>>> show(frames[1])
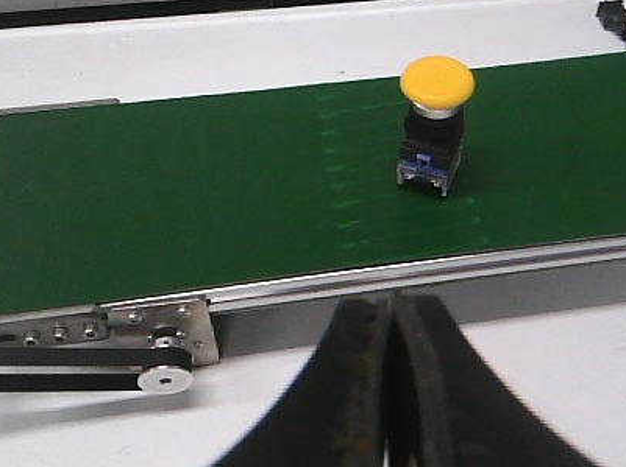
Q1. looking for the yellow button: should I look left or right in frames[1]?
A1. right

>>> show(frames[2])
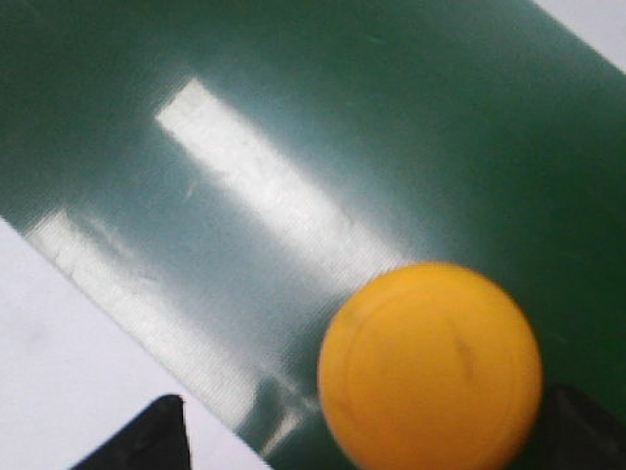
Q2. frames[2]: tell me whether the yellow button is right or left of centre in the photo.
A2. right

